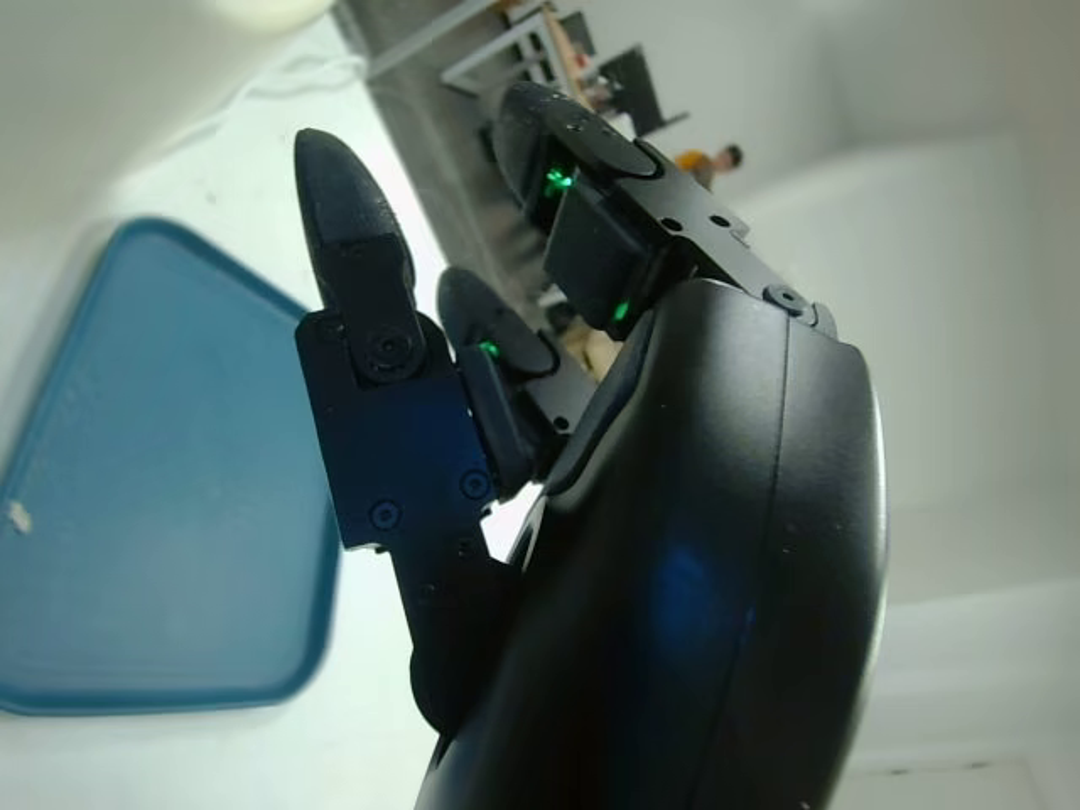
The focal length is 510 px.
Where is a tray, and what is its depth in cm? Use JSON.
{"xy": [151, 556], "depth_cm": 22.5}
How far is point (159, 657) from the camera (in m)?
0.218
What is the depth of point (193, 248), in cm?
28.0
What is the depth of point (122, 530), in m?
0.218
